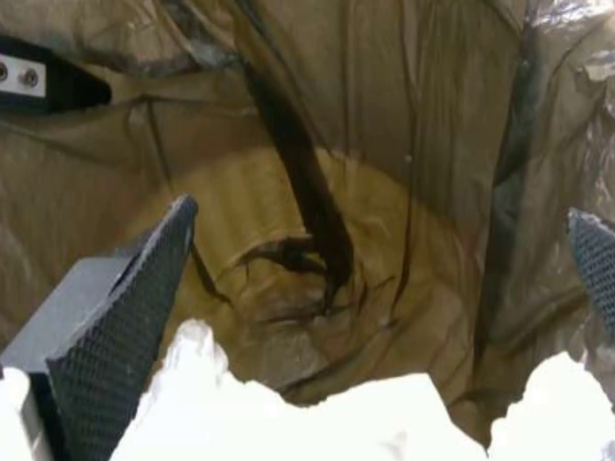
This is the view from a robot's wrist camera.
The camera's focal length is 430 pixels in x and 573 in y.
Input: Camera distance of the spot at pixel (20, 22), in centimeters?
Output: 17.3
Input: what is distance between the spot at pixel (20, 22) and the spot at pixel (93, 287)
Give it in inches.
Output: 5.0
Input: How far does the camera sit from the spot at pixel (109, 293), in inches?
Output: 3.3
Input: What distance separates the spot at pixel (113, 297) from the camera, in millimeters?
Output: 84
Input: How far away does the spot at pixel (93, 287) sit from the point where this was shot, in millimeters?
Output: 88
